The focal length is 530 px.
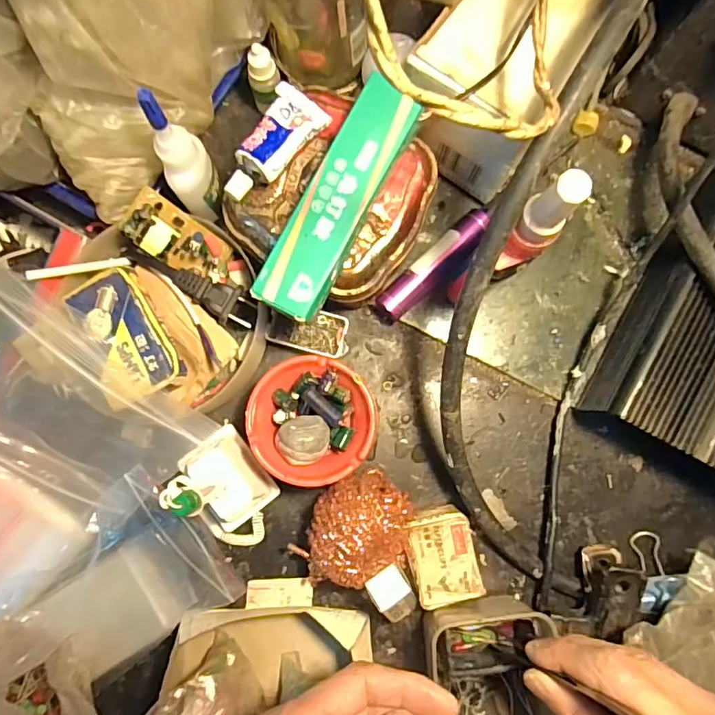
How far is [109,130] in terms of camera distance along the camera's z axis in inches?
11.32

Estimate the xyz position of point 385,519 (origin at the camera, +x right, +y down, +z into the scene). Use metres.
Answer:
(0.017, 0.096, 0.312)

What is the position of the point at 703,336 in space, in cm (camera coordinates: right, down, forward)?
(20.2, -1.2, 31.1)

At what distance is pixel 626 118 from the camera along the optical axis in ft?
1.237

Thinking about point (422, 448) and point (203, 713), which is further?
point (422, 448)

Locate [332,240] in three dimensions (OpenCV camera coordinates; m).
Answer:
(-0.014, -0.064, 0.286)

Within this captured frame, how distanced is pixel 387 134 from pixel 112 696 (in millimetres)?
391

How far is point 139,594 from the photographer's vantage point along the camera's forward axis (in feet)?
1.107

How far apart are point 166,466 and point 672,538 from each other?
0.346 meters

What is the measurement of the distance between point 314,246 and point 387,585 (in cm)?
20.1

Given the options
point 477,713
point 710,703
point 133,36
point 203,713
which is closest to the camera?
point 710,703

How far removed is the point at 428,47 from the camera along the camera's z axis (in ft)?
0.951

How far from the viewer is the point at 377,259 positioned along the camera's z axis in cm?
31.8

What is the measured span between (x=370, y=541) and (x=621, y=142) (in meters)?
0.325

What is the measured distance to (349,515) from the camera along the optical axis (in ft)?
1.000

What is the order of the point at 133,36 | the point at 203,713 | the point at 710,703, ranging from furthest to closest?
1. the point at 203,713
2. the point at 133,36
3. the point at 710,703

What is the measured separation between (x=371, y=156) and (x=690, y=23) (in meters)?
0.194

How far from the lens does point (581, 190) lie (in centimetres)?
21.5

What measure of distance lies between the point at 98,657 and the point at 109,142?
0.313 metres

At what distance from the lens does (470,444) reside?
0.366 metres

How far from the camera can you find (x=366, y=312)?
1.224ft

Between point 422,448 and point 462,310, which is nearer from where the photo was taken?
point 462,310

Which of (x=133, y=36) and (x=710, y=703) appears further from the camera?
(x=133, y=36)
